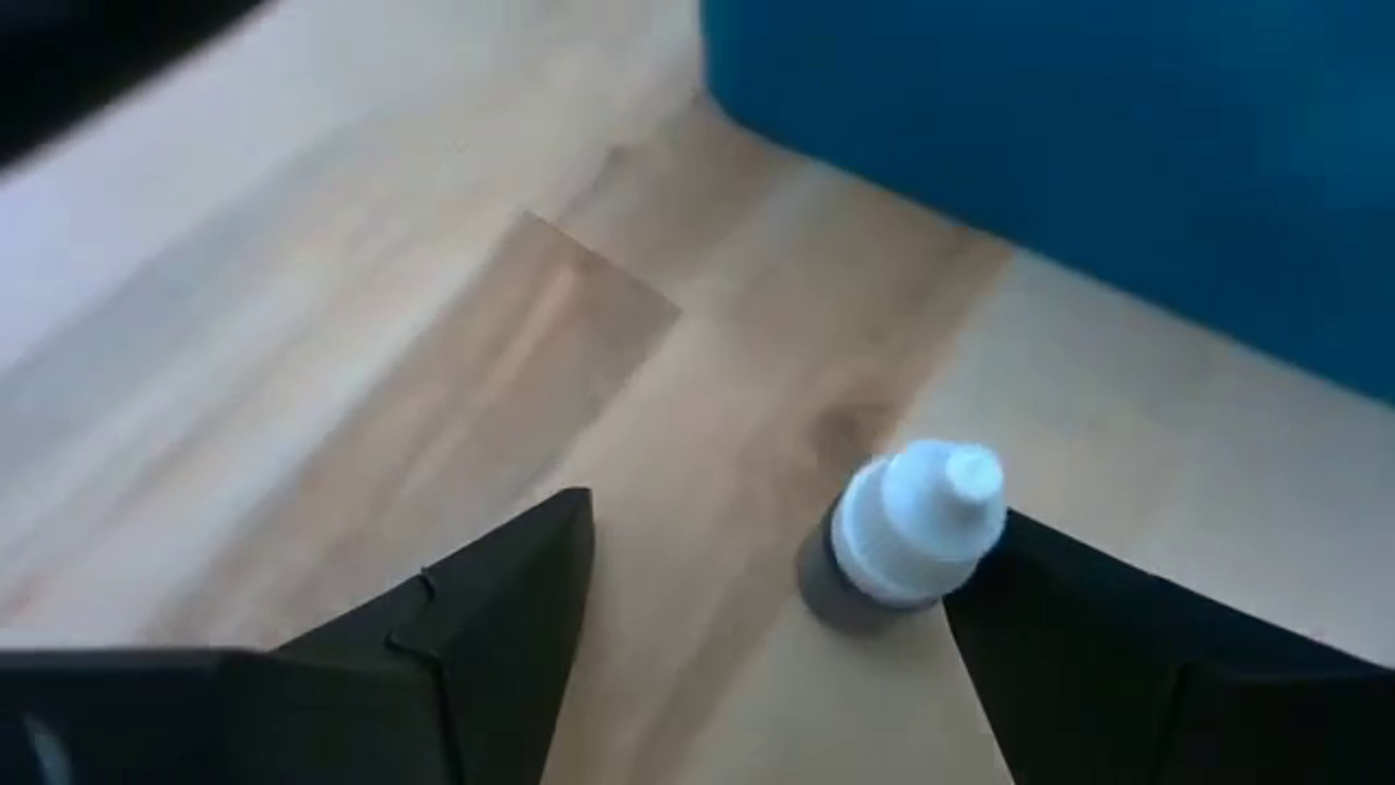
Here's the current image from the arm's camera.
Query: What would you say the width of the small white-capped bottle is, in metres? Answer in a sentence.
Result: The physical width of the small white-capped bottle comes out to 0.021 meters.
Query: From this vantage point, how far off is the small white-capped bottle, in metres? Answer in a sentence.
Result: In camera coordinates, the small white-capped bottle has a depth of 0.087 meters.
